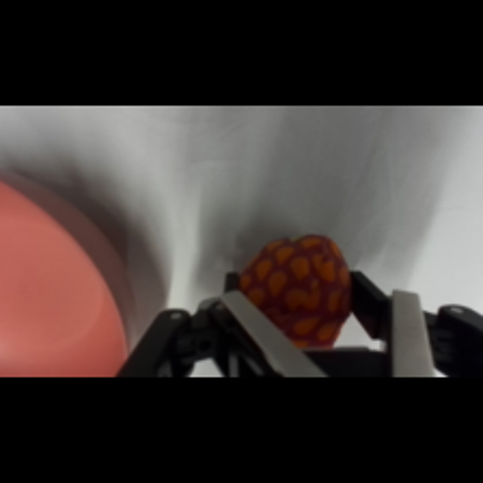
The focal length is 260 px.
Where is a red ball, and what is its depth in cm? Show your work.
Pixel: (302, 285)
Edge pixels: (265, 246), (344, 321)
Apparent span = sqrt((344 - 265)^2 + (321 - 246)^2) = 109 px
True span ≈ 5.2 cm
Depth = focal length * true span / apparent span = 260 * 5.2 / 109 = 12.4 cm
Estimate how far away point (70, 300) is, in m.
0.170
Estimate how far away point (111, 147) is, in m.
0.150
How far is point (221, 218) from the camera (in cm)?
16.1
